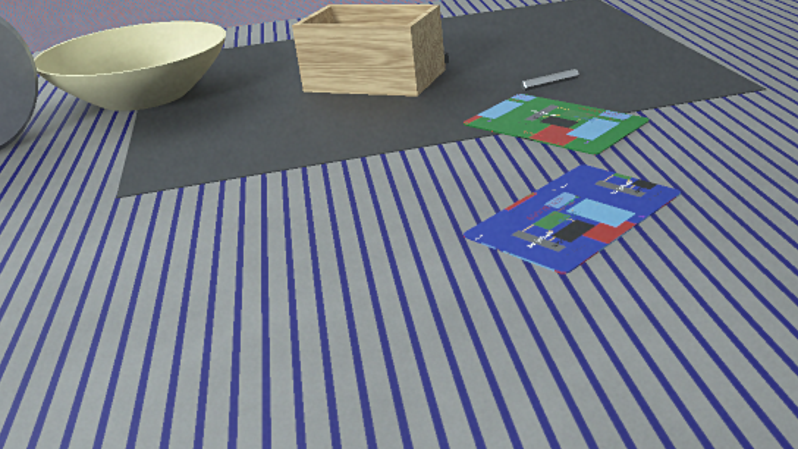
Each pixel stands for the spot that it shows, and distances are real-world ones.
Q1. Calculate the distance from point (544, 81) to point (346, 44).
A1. 12.0 cm

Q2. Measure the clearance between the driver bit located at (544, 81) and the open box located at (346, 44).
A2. 5.9 cm

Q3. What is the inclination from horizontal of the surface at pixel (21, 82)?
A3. 90 deg

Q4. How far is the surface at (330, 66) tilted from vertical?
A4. 0 deg

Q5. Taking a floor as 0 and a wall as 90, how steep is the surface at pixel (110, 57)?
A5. 45 deg

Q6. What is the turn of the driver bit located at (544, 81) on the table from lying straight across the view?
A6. 22 deg

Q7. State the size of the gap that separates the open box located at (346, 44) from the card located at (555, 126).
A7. 5.3 cm

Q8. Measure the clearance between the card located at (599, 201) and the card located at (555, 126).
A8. 1.3 cm

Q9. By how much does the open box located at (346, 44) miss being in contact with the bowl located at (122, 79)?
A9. 4.9 cm

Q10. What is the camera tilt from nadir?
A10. 63 deg

